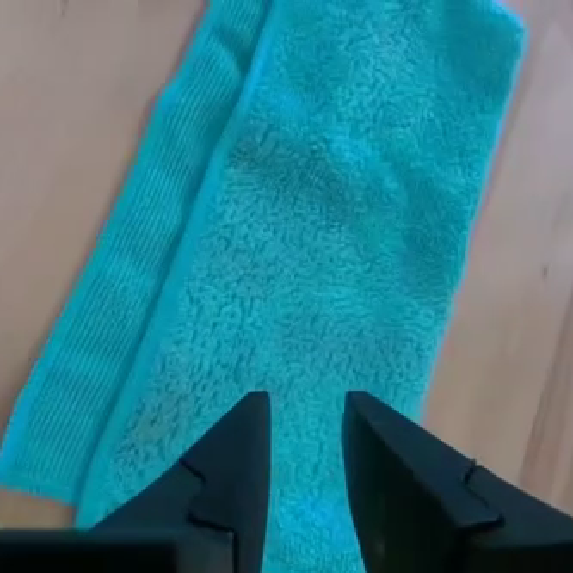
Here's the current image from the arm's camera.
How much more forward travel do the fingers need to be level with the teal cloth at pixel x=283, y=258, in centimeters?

~12.1 cm

